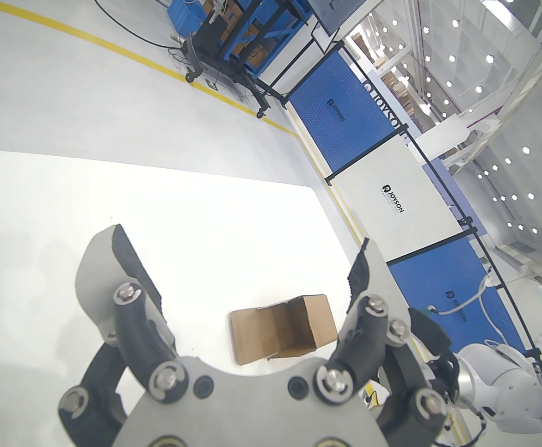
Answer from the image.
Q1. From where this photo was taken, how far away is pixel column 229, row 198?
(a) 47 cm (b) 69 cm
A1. a

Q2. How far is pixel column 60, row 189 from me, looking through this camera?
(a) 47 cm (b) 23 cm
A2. b

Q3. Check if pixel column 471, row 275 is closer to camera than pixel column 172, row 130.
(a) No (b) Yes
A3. a

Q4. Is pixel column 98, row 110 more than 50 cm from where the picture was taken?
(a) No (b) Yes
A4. b

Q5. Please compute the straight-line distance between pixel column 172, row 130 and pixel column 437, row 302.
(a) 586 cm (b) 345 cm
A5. b

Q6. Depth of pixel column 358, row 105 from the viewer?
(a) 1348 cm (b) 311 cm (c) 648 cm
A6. b

